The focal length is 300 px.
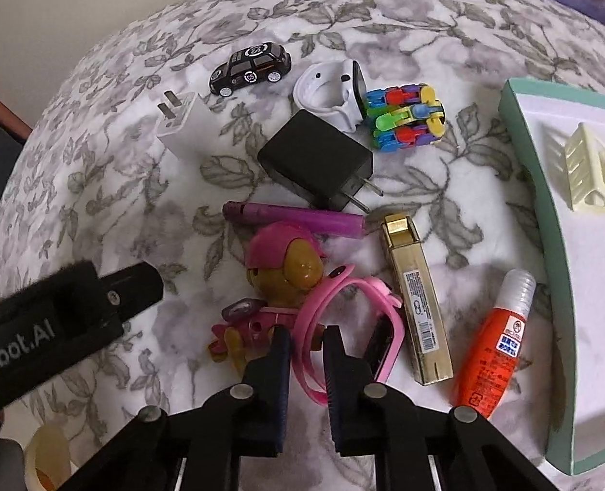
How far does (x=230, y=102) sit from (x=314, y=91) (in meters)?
0.071

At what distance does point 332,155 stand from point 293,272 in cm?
6.5

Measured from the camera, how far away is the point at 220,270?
0.567ft

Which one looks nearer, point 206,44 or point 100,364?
point 100,364

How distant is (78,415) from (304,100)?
0.311m

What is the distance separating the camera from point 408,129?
148 millimetres

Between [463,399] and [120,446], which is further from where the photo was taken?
[463,399]

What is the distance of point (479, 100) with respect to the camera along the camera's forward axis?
165 millimetres

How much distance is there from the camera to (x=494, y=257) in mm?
135

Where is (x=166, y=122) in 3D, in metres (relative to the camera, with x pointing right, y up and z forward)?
(-0.092, 0.085, 0.175)

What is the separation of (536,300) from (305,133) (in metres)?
0.157

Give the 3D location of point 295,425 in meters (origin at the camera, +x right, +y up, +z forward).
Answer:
(-0.003, -0.093, 0.134)

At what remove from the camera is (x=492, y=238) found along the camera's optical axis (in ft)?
0.453

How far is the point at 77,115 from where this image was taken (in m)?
0.327

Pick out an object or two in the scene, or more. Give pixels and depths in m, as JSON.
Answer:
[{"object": "pink watch", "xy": [352, 328], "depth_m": 0.144}]

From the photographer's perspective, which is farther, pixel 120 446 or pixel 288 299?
pixel 288 299

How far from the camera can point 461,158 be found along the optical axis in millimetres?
156

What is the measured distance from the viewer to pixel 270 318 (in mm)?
133
